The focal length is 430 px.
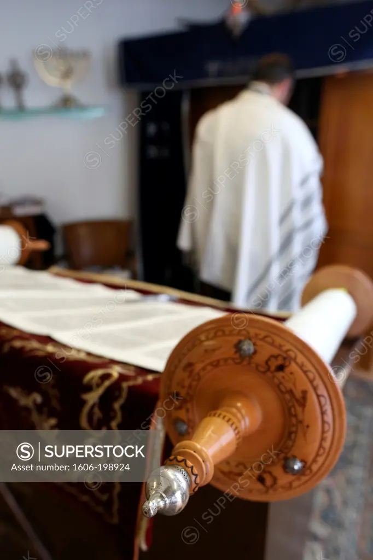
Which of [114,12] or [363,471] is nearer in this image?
[363,471]

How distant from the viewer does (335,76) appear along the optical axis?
2.10 meters

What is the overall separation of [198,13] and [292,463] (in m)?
3.08

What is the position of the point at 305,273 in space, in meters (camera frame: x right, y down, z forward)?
(0.47, -0.03, 1.69)

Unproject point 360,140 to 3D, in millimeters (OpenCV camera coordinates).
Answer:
(858, -685, 2096)

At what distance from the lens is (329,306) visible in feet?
2.39

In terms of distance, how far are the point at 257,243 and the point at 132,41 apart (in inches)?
62.5

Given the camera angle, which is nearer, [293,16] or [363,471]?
[363,471]

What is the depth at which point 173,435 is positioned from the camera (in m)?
0.55

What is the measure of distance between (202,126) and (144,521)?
1479 mm

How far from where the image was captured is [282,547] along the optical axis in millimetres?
731

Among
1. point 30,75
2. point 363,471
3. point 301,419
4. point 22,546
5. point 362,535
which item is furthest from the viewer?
point 30,75

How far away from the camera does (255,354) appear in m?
0.47

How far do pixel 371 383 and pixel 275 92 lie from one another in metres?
1.48

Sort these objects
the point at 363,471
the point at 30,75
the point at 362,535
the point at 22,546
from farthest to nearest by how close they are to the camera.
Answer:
the point at 30,75 > the point at 363,471 > the point at 362,535 > the point at 22,546

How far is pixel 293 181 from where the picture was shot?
5.28ft

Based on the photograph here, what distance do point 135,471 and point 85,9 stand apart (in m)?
2.62

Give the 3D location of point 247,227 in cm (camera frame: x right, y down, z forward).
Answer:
(23, -20, 164)

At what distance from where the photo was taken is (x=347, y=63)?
1893 mm

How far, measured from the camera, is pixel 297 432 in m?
0.46

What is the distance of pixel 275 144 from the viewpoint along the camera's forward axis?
5.17 ft

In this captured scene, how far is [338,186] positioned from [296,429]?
198 centimetres
